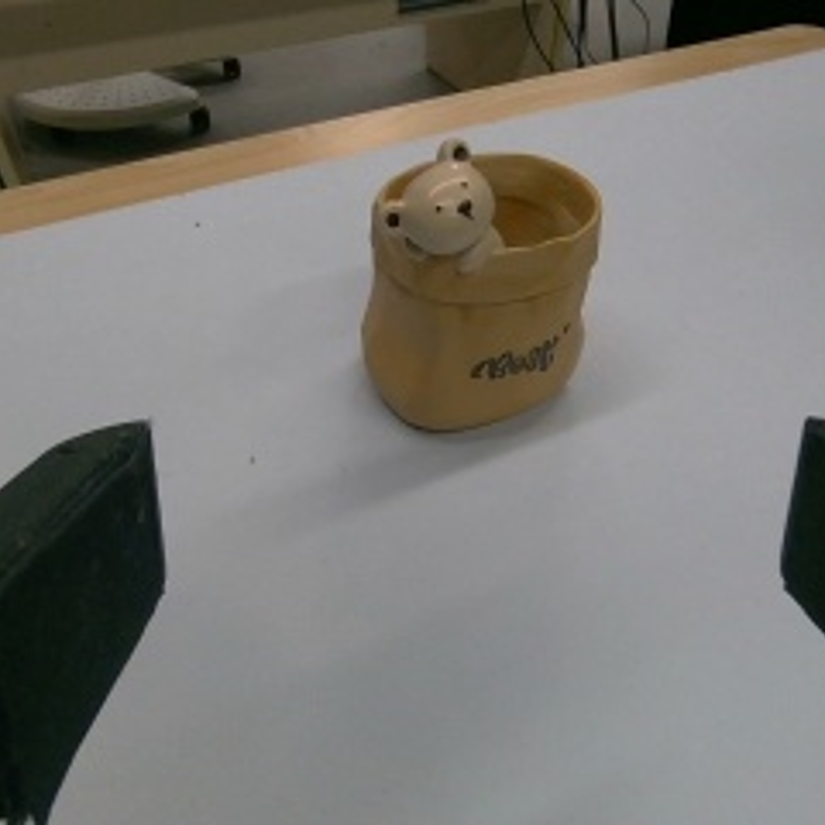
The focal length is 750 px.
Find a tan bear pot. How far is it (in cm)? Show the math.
Position in the image: (472, 335)
Endpoints: (373, 282), (582, 301)
Size in the image = sqrt((582 - 373)^2 + (301 - 282)^2) = 210 px
Actual size ≈ 7.3 cm
Depth = focal length * actual size / size in the image = 750 * 7.3 / 210 = 26.1 cm
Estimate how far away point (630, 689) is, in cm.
20.9
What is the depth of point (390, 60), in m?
2.175
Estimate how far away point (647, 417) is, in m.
0.287
